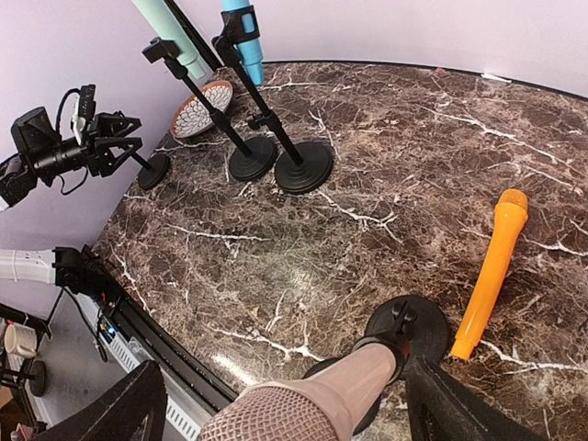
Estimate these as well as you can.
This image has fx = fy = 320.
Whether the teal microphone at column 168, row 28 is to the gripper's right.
no

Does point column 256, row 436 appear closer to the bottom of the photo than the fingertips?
yes

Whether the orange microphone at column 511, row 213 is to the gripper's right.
yes

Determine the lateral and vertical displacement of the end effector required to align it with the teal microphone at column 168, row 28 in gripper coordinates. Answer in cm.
left by 16.0 cm; up by 17.2 cm

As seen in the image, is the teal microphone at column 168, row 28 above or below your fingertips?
above

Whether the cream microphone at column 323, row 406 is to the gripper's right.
yes

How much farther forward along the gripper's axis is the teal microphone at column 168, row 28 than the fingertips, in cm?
about 36.7 cm

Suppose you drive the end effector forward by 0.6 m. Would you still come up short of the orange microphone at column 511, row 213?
no

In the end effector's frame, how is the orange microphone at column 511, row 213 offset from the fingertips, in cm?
right by 28.8 cm; down by 4.7 cm; forward by 24.4 cm

